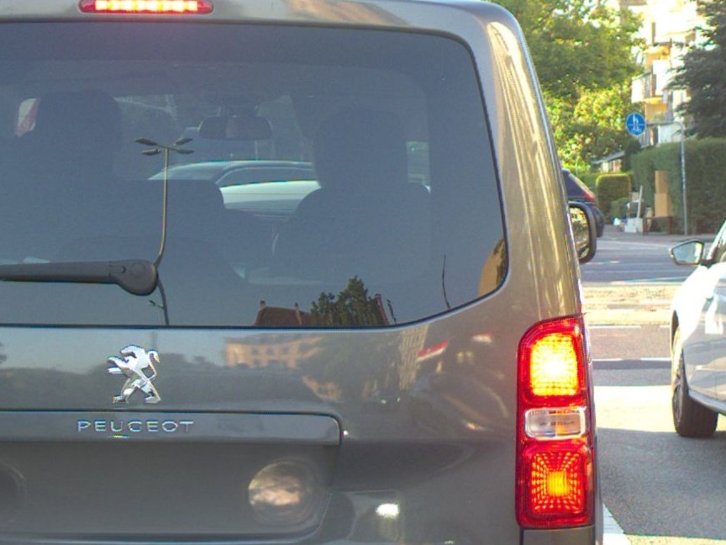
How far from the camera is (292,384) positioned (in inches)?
217

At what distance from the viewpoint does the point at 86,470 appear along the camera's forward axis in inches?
218

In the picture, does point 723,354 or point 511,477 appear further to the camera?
point 723,354

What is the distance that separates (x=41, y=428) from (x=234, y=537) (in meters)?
0.42

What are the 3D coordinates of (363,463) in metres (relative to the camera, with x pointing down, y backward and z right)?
(0.36, -5.50, 0.00)

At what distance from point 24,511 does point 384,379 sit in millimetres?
745

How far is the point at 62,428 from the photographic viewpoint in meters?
5.50

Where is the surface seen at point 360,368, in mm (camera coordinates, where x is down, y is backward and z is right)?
(183, -5486, -3)

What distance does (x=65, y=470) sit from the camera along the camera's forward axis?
5537 millimetres

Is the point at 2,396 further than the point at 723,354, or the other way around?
the point at 723,354

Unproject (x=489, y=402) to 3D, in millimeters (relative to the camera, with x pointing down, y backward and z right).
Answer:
(248, -5530, 243)

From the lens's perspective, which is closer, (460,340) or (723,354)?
(460,340)

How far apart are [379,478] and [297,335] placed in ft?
1.03

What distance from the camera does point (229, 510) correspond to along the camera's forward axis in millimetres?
5495

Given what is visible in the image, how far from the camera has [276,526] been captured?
5.54m

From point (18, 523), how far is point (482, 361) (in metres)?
0.93

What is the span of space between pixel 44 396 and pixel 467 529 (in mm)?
848

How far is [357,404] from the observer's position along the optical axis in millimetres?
5515

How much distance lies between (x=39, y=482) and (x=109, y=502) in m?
0.14

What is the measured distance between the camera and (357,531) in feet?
18.1

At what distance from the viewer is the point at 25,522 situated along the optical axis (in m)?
5.57
